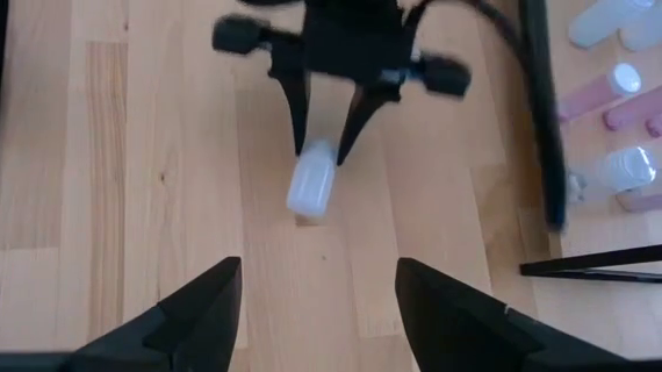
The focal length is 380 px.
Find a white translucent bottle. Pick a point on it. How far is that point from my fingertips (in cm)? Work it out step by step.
Where the fingertips would meet: at (328, 272), depth ≈ 10.9 cm
White translucent bottle: at (624, 172), depth ≈ 29.5 cm
Ahead = object depth - fingertip depth = 29.5 - 10.9 = 18.6 cm
Right of the fingertips ≈ 25.2 cm
Down from the fingertips ≈ -4.6 cm
Distance = √(ahead² + right² + down²) = √(18.6² + 25.2² + (-4.6)²) = 31.7 cm
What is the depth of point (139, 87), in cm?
33.0
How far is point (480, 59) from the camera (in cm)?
42.3
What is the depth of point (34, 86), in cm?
31.1
